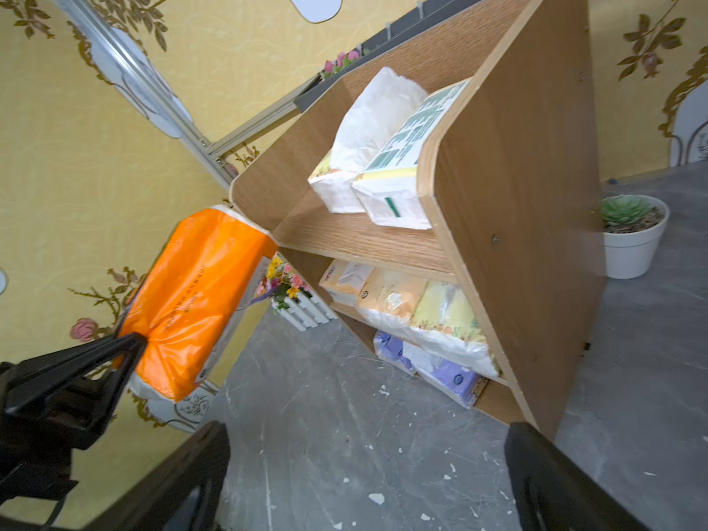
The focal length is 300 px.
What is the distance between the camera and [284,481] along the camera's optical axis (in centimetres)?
53.3

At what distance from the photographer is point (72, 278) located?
679mm

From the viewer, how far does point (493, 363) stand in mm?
271

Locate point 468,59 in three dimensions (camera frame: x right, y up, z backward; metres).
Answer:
(0.129, 0.215, -0.332)

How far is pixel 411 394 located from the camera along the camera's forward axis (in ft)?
1.663

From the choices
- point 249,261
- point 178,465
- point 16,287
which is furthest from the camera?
point 16,287

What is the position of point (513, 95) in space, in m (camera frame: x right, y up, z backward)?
(0.104, 0.103, -0.192)

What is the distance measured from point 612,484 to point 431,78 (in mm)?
484

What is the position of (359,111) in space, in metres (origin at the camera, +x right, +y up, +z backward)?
(0.006, 0.137, -0.285)

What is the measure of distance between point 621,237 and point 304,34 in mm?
642

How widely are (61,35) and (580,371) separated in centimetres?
120.3

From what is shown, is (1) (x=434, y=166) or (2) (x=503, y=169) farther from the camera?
(2) (x=503, y=169)

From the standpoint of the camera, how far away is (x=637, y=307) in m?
0.409

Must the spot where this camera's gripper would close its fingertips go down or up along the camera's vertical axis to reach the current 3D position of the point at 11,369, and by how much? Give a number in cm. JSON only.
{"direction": "down", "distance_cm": 2.2}

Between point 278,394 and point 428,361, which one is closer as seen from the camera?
point 428,361

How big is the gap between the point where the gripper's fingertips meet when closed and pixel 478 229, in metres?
0.137

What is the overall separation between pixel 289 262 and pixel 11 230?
618mm

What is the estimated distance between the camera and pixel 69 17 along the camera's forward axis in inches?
28.24

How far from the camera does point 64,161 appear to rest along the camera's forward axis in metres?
0.691

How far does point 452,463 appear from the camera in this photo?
16.18 inches

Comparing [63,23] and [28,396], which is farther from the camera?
[63,23]

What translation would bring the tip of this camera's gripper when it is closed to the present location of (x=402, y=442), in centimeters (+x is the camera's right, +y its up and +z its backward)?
(7.3, -20.8, -37.1)

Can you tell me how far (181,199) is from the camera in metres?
0.878

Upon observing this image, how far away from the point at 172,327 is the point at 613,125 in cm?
73.3

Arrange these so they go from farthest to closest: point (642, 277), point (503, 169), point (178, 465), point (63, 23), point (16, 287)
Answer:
point (63, 23) → point (16, 287) → point (642, 277) → point (503, 169) → point (178, 465)

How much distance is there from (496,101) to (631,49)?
0.489 metres

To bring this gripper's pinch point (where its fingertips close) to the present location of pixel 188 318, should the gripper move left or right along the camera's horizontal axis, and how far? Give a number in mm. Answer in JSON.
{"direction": "left", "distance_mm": 143}
